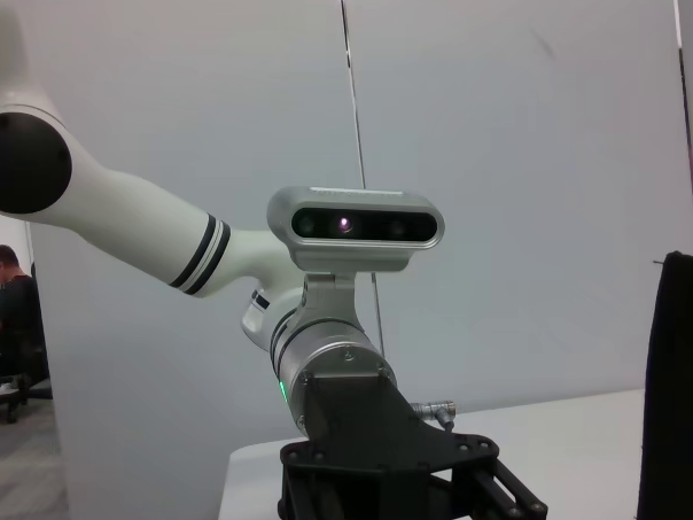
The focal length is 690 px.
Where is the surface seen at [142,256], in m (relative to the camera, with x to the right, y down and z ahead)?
(-0.137, -0.002, 0.471)

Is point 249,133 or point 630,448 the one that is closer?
point 630,448

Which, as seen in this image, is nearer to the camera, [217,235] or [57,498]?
[217,235]

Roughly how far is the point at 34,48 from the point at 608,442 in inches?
29.81

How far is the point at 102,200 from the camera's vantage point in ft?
1.467

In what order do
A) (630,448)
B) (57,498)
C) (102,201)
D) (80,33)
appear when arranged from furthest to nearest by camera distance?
(57,498) → (80,33) → (630,448) → (102,201)

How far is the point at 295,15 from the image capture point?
81.8cm

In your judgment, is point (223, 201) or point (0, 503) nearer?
point (223, 201)

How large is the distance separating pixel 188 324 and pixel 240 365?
0.079 meters

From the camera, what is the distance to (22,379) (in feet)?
11.859

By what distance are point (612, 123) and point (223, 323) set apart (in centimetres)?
53.5

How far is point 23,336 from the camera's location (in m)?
3.580

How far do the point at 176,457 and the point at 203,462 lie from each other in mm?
33

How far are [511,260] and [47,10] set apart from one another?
0.615 m

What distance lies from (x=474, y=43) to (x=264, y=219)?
1.079 feet

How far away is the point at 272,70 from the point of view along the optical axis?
2.696 feet

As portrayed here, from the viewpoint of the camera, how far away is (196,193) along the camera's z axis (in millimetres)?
826

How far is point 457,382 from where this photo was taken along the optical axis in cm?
87.4

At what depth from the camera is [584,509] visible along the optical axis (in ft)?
1.882

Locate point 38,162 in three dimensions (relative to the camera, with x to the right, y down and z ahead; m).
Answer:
(-0.184, -0.058, 0.420)

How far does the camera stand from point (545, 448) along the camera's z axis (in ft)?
2.362

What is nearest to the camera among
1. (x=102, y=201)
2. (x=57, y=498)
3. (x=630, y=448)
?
(x=102, y=201)

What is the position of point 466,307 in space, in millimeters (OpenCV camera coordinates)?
(150, 59, 865)
